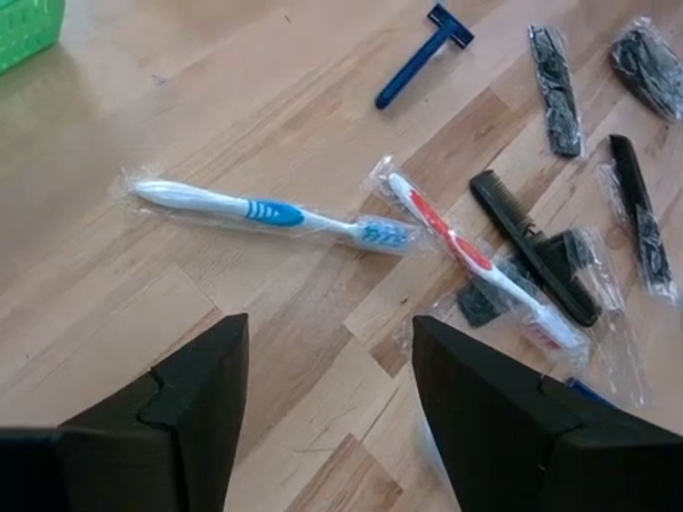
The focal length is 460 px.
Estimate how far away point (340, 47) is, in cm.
32.7
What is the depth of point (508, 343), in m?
0.296
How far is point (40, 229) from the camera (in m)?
0.233
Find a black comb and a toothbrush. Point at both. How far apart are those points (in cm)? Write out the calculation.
Black comb: at (545, 260), depth ≈ 31.8 cm
Toothbrush: at (384, 235), depth ≈ 27.4 cm
Gap across the image ≈ 12.2 cm
Depth gap = 31.8 − 27.4 = 4.4 cm
Distance = √(gap across the image² + depth gap²) = √(12.2² + 4.4²) = 13.0 cm
